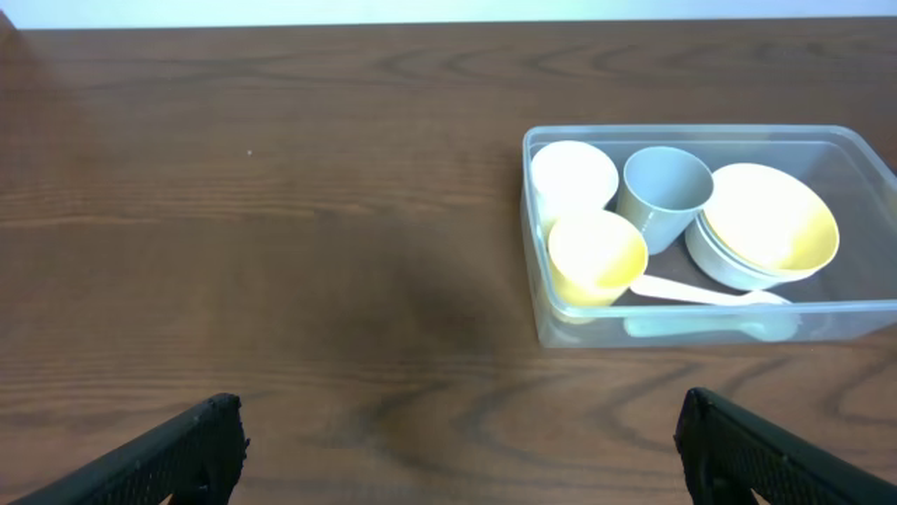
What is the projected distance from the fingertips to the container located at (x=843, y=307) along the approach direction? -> around 0.222m
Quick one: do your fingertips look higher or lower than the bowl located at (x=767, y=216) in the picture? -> lower
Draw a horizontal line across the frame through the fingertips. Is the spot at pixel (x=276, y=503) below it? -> yes
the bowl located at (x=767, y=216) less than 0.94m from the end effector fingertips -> yes
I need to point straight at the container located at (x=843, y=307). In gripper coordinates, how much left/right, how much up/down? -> right by 0.300m and down by 0.117m
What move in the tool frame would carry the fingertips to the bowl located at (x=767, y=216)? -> right by 0.297m, down by 0.084m and forward by 0.327m
